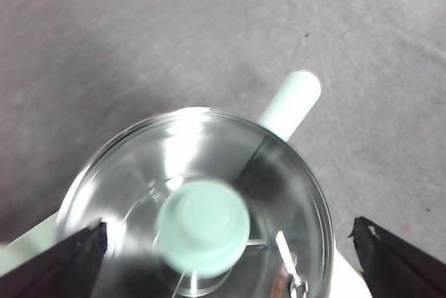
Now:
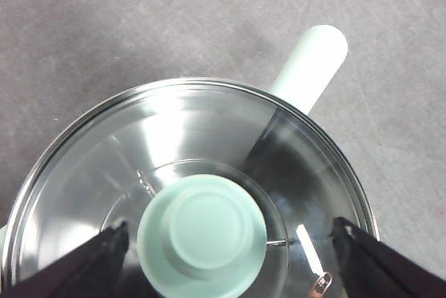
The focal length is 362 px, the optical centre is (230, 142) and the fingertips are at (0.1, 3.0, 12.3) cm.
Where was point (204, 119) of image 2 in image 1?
[206, 142]
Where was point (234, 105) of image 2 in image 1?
[231, 132]
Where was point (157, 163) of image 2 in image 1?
[168, 175]
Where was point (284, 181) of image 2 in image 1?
[268, 194]
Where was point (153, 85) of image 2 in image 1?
[166, 114]
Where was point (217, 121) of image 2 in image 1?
[216, 144]
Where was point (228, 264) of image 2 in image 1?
[222, 242]
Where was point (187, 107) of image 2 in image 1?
[193, 133]
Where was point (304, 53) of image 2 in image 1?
[286, 93]
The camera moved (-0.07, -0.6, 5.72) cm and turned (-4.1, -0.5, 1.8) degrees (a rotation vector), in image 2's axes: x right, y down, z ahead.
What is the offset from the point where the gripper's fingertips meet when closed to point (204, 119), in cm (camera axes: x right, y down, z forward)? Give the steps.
Same point in image 1: (206, 142)
Lens distortion: small
Corrected for the turn = (206, 142) rotated by (4.1, 0.5, -1.8) degrees = (209, 117)
Shift in x = 209 - 204 = 5 px, too small to triangulate
Estimated depth ≈ 17.8 cm
Right of the camera = (x - centre x) * depth / focal length = (204 - 230) * 17.8 / 362 = -1.3 cm
Down from the camera = (y - centre y) * depth / focal length = (119 - 142) * 17.8 / 362 = -1.1 cm
Offset = (right, down, depth) - fingertips = (-1.3, -1.1, 17.8) - (0.1, 3.0, 12.3) = (-1.4, -4.1, 5.5) cm
Would the fingertips close on that exact spot? no
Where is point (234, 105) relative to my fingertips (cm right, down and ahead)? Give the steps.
Same point in image 1: (231, 132)
Lens distortion: small
Corrected for the turn = (231, 132) rotated by (4.1, 0.5, -1.8) degrees = (233, 106)
Shift in x = 233 - 234 = -1 px, too small to triangulate
Estimated depth ≈ 17.8 cm
Right of the camera = (x - centre x) * depth / focal length = (234 - 230) * 17.8 / 362 = 0.2 cm
Down from the camera = (y - centre y) * depth / focal length = (105 - 142) * 17.8 / 362 = -1.8 cm
Offset = (right, down, depth) - fingertips = (0.2, -1.8, 17.8) - (0.1, 3.0, 12.3) = (0.1, -4.8, 5.5) cm
Would the fingertips close on that exact spot? no
